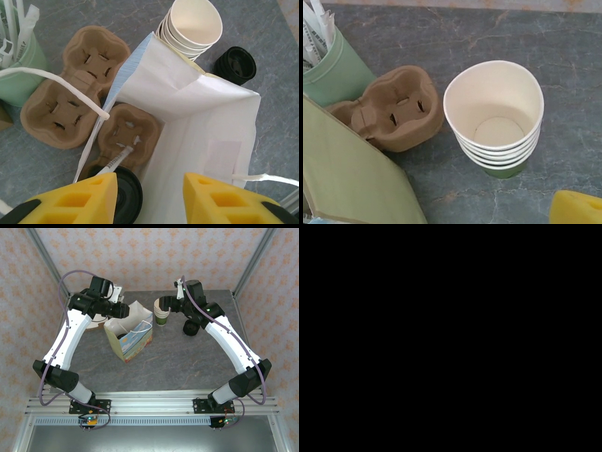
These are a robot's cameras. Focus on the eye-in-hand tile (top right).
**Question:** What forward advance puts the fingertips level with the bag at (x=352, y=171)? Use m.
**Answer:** 0.130

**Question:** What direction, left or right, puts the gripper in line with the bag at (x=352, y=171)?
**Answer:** left

